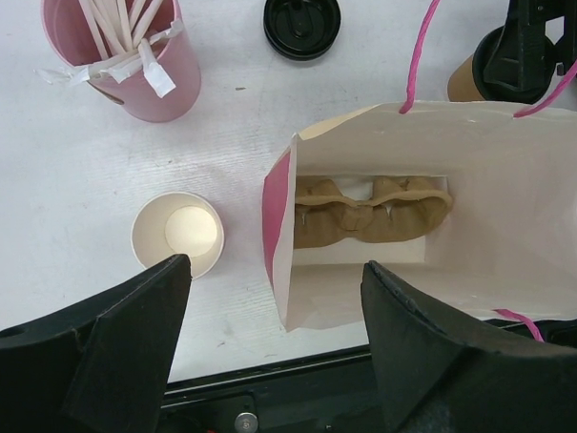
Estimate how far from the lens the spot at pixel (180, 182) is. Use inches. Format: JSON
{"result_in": 17.9}
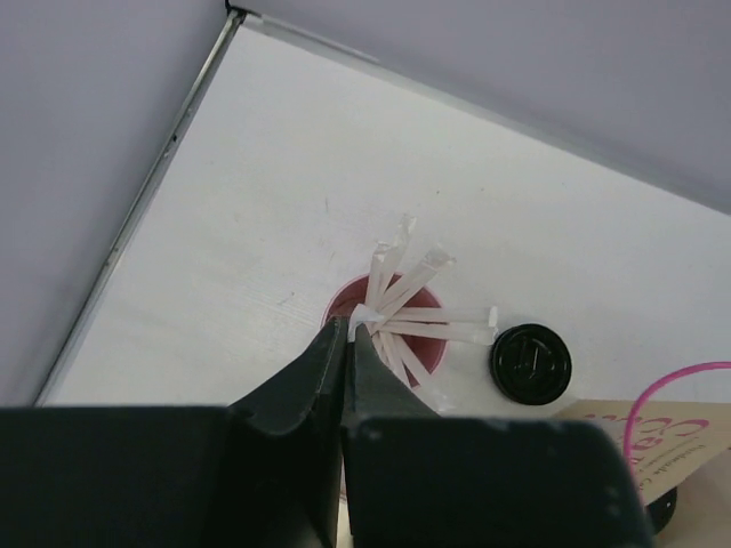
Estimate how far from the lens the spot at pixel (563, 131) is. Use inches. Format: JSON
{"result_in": 23.7}
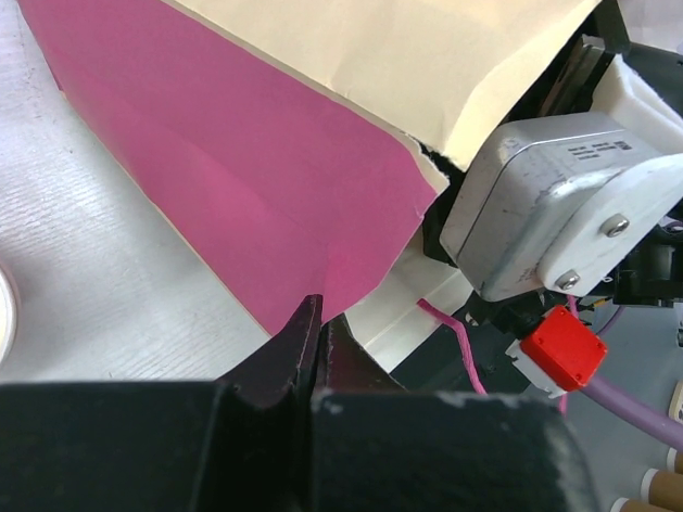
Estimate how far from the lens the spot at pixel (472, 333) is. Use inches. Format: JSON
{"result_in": 18.2}
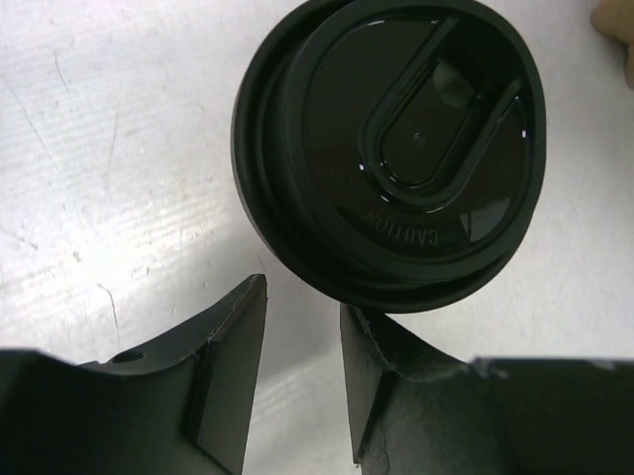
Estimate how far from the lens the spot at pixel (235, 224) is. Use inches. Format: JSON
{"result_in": 7.2}
